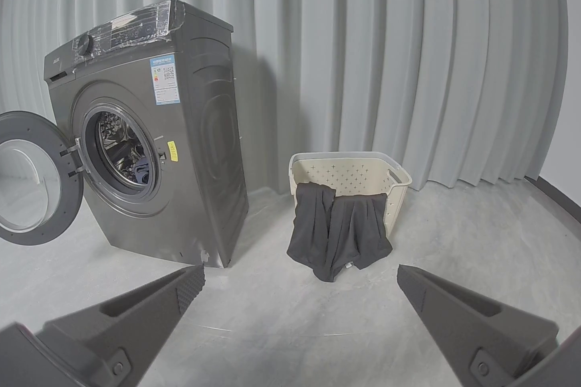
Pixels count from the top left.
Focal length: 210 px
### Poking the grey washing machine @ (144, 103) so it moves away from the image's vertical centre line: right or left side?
right

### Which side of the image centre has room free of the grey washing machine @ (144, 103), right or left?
right

